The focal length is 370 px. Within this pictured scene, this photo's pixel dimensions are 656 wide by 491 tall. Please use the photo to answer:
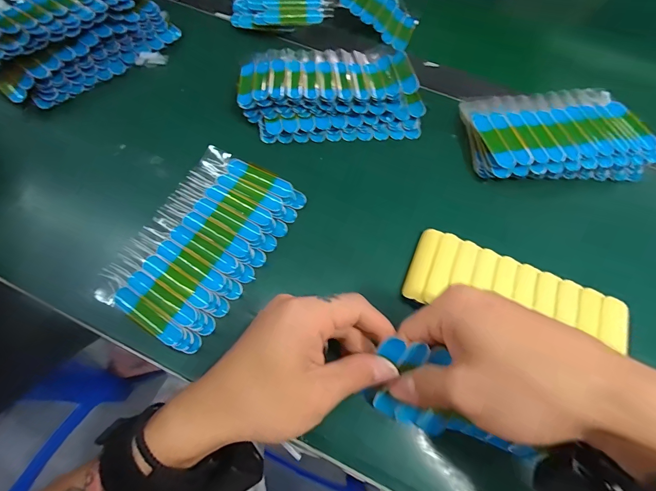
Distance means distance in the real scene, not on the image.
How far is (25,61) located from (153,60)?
114mm

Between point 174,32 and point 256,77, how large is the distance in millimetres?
129

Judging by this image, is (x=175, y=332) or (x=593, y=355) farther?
(x=175, y=332)

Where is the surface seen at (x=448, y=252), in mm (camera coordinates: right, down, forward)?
(93, 5, 296)

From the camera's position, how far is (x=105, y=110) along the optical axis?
360mm

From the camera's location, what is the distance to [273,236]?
0.299m

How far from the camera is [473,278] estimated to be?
287mm

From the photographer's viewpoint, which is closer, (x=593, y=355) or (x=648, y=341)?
(x=593, y=355)

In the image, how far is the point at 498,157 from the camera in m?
0.321

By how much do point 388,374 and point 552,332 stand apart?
0.089 meters

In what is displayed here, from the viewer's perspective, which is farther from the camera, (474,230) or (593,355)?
(474,230)

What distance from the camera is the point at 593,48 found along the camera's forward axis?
46.49 inches

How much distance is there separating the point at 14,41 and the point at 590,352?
49.2 cm

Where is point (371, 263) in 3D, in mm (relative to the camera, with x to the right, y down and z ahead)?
(45, 17, 392)

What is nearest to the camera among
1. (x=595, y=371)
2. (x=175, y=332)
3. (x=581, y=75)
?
(x=595, y=371)

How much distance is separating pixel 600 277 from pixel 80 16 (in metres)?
0.545

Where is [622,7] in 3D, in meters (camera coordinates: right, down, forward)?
(0.867, -0.710, 1.109)

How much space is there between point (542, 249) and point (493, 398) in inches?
9.32

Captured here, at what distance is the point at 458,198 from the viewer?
1.264 ft

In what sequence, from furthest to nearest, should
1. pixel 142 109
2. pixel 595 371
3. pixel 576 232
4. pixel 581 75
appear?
pixel 581 75, pixel 142 109, pixel 576 232, pixel 595 371

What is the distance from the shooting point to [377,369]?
0.721ft

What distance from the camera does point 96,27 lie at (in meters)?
0.341

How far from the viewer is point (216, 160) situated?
0.322m
